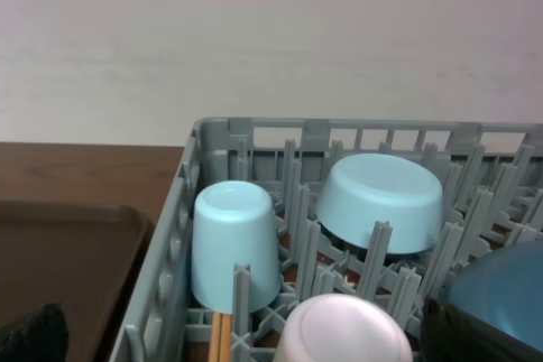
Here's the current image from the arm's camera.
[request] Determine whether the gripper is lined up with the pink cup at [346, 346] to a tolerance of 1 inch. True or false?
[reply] False
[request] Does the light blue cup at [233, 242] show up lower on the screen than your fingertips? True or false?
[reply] False
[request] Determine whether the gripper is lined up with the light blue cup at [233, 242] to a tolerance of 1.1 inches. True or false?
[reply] False
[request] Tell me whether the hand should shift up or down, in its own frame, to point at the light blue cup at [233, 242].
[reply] Down
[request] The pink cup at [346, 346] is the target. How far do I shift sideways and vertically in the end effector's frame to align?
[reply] 1.9 inches to the right, then 2.0 inches down
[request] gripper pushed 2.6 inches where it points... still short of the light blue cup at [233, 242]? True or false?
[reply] True
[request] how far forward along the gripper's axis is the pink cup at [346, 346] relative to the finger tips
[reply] 1.7 inches
